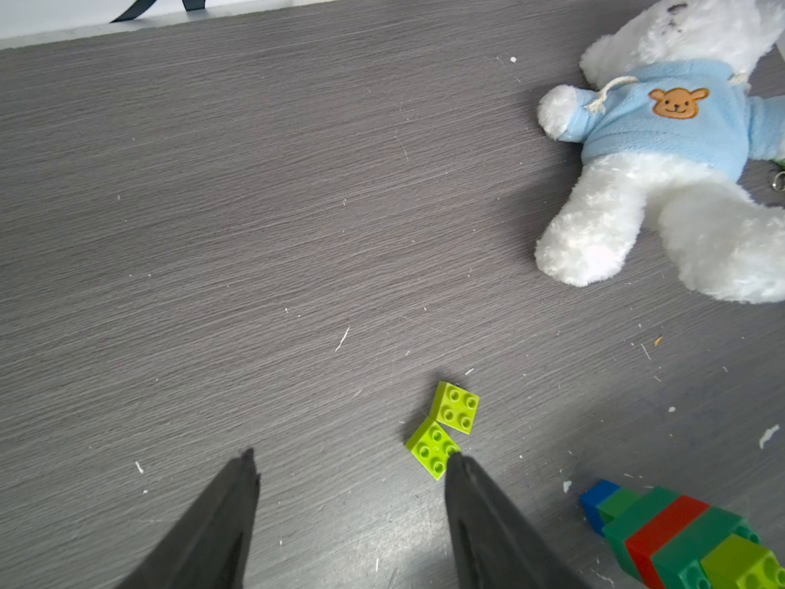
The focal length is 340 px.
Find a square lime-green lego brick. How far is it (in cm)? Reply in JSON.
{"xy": [431, 444], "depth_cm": 27.8}
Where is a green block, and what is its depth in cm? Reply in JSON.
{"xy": [650, 504], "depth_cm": 26.3}
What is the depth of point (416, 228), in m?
0.334
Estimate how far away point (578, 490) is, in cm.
30.7
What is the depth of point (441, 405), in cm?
28.5
